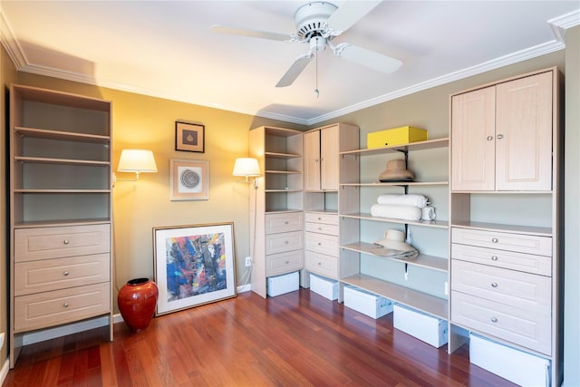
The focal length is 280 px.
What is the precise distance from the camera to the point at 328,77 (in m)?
2.69

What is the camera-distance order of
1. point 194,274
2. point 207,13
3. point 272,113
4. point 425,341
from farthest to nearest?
1. point 272,113
2. point 194,274
3. point 425,341
4. point 207,13

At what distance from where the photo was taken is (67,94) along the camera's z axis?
7.59 ft

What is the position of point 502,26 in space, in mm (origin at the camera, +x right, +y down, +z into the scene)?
(1420, -1114, 1864)

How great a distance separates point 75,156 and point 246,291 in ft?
8.04

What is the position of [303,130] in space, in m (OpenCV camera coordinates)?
(0.20, -0.99, 4.34)

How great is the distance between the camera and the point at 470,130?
2.21 m

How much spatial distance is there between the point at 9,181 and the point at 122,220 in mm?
935

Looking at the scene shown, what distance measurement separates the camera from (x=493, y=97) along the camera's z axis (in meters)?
2.07

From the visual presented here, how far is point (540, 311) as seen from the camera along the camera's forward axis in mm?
1846

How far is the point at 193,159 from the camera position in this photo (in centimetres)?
333

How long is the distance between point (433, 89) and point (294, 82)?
1396mm

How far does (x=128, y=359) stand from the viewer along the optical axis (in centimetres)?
226

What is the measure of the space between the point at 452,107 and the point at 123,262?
3.46 metres

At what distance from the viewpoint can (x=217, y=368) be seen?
2160 millimetres

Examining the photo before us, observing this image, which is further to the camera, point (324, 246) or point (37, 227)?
point (324, 246)

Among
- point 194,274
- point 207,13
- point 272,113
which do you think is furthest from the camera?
point 272,113

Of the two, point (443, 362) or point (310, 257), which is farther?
point (310, 257)

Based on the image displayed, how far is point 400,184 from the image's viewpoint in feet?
8.98

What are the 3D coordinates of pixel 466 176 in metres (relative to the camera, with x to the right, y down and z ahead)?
(1.41, -0.14, 2.23)

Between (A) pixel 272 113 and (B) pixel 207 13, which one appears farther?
(A) pixel 272 113

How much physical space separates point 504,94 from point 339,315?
250cm

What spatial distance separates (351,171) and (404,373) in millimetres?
2132
